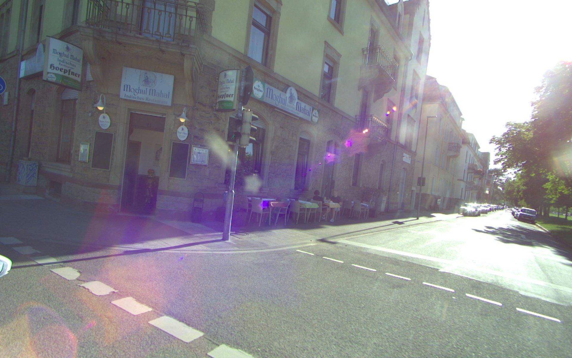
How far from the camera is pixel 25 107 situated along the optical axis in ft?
37.3

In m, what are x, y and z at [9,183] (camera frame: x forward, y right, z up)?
(11.71, -11.05, 0.15)

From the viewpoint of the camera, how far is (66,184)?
854 cm

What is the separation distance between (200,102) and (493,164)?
31.0 meters

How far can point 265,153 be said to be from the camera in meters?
10.8

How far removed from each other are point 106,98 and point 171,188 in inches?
111

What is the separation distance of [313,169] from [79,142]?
8.68 meters

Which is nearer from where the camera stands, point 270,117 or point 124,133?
point 124,133

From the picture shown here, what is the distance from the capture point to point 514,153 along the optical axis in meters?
26.8

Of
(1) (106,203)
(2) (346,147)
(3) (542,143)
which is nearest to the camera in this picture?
(1) (106,203)

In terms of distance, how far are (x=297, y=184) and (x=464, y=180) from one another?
50.5 metres

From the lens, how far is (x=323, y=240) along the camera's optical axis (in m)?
8.82

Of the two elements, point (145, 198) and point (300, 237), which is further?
point (145, 198)

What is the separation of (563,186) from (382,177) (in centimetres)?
3108

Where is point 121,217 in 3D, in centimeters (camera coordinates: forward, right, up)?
(781, -441, -78)

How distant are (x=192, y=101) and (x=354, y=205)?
999cm

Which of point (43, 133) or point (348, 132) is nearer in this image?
point (43, 133)

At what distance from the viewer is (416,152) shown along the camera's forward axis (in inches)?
1021

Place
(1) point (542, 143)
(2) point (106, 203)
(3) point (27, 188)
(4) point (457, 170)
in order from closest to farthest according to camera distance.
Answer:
1. (2) point (106, 203)
2. (3) point (27, 188)
3. (1) point (542, 143)
4. (4) point (457, 170)

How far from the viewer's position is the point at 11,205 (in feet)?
25.7

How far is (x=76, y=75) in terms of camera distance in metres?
7.85

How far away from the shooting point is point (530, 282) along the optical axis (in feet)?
21.9

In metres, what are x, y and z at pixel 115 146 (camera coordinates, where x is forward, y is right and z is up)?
(7.92, -4.63, 1.06)
